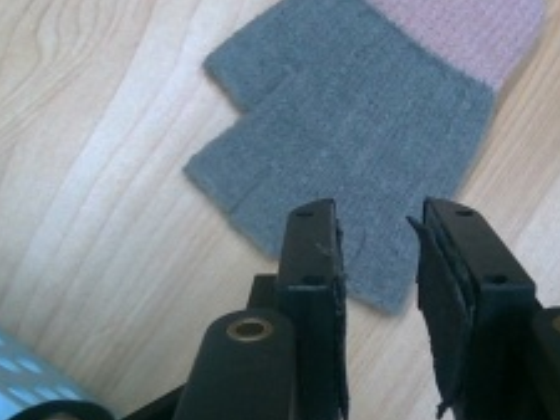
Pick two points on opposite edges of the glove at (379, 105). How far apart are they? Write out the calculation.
True size ~ 10.5 cm
Opposite edges: (237, 35), (475, 153)
Size in the image = sqrt((475 - 237)**2 + (153 - 35)**2) = 266 px
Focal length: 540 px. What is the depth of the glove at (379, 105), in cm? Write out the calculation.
Depth = focal length * true size / size in the image = 540 * 10.5 / 266 = 21.3 cm
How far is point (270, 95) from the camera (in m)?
0.208
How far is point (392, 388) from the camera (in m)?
0.197
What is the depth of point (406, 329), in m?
0.201
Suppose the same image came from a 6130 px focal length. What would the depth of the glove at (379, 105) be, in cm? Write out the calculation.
Depth = focal length * true size / size in the image = 6130 * 10.5 / 266 = 242.0 cm
